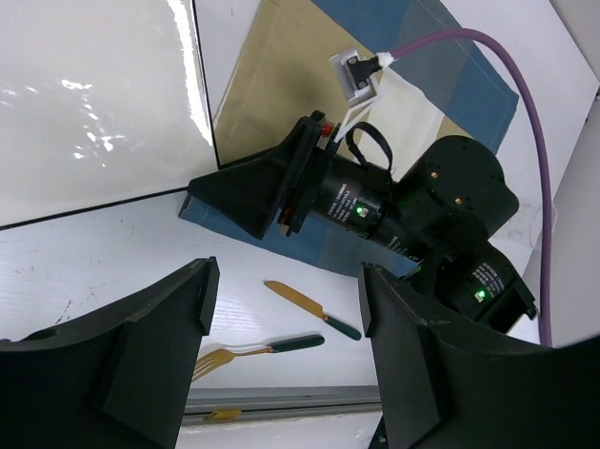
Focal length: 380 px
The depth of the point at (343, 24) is 408 mm.
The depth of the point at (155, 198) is 350 mm.
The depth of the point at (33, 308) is 319 mm.
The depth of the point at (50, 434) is 61 mm.
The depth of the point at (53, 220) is 310 mm.
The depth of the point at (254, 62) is 365 mm.
